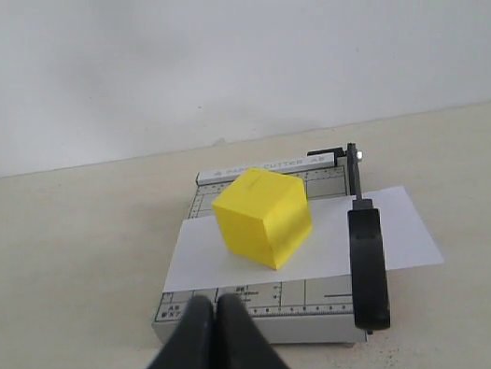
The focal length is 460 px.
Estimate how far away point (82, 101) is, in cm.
70.5
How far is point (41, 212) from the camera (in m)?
0.710
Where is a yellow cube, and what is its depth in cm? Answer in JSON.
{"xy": [262, 214], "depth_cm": 37.8}
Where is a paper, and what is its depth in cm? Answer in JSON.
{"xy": [203, 265], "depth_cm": 44.4}
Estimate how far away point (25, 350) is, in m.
0.483
